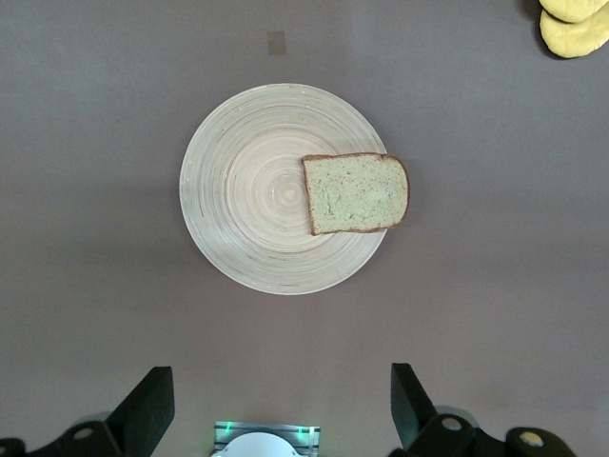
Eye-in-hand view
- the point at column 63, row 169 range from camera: 55.0 cm.
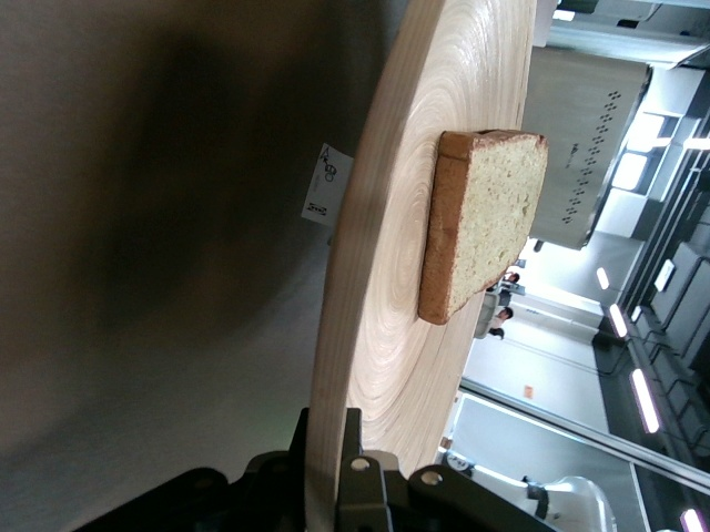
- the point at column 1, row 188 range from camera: 8.3 cm.
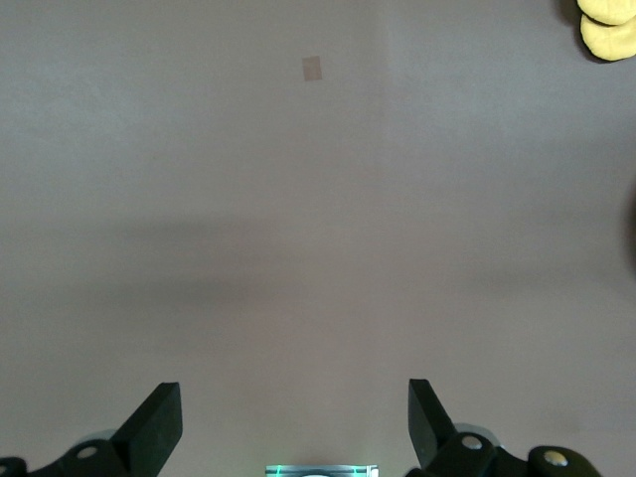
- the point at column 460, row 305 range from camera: 59.2 cm.
